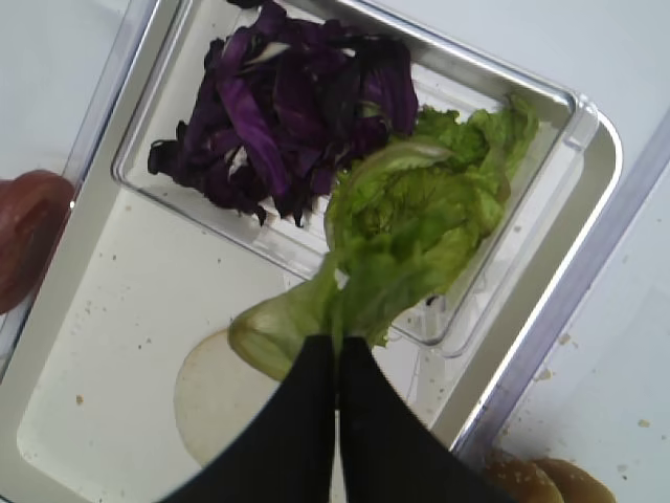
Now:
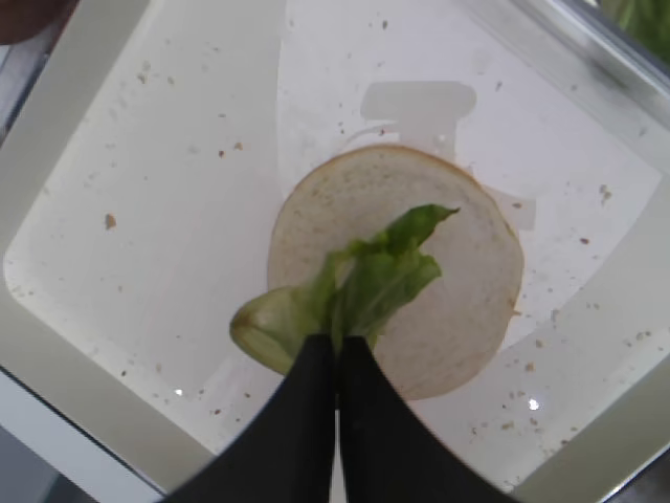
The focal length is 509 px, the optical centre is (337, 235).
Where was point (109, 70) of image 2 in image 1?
[67, 308]
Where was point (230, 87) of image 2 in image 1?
[138, 305]
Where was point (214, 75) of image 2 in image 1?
[127, 300]
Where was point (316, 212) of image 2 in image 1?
[195, 373]
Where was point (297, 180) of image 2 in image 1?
[186, 353]
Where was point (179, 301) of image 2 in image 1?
[128, 444]
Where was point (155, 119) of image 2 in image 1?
[97, 332]
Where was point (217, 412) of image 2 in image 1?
out of view
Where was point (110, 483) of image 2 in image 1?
out of view
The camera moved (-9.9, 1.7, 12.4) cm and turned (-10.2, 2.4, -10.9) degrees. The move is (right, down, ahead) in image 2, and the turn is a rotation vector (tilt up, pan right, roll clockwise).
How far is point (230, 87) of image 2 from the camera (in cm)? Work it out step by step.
Match in image 1: (138, 305)
Lens distortion: small
Corrected for the turn = (138, 305) rotated by (10.2, -2.4, 10.9) degrees = (112, 173)
Parallax in x = 112 - 230 = -118 px
Pixels from centre = 112 - 337 = -225 px
Depth = (focal length * move right - pixels from centre * move ahead) / parallax = (509 * (-9.9) - (-225) * 12.4) / (-118) = (-5039.1 - (-2790)) / (-118) = -2249.1 / (-118) = 19.1 cm
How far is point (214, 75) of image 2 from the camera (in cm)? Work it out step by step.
Match in image 1: (127, 300)
Lens distortion: small
Corrected for the turn = (127, 300) rotated by (10.2, -2.4, 10.9) degrees = (102, 166)
Parallax in x = 102 - 214 = -112 px
Pixels from centre = 102 - 337 = -235 px
Depth = (focal length * move right - pixels from centre * move ahead) / parallax = (509 * (-9.9) - (-235) * 12.4) / (-112) = (-5039.1 - (-2914)) / (-112) = -2125.1 / (-112) = 19.0 cm
